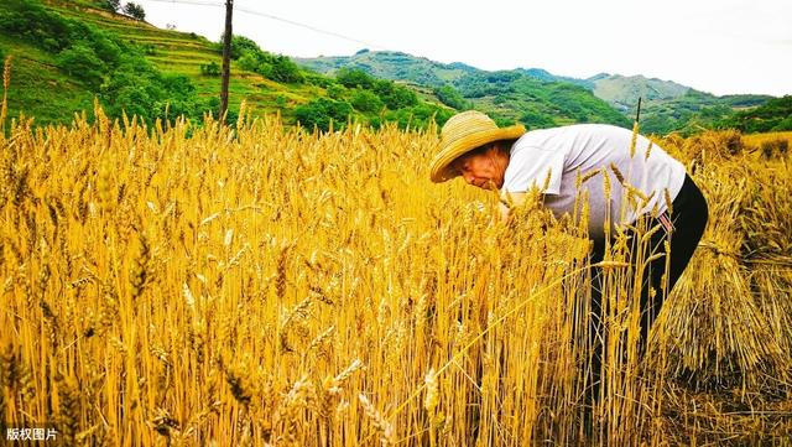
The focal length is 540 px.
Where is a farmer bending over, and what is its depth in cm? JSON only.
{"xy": [559, 190], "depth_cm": 178.7}
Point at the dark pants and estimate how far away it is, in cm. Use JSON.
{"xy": [654, 276], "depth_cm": 180.6}
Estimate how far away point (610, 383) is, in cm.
132.6
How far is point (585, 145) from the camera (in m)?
1.78
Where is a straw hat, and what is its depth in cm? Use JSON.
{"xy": [467, 140], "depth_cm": 187.0}
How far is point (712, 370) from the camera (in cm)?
209.8
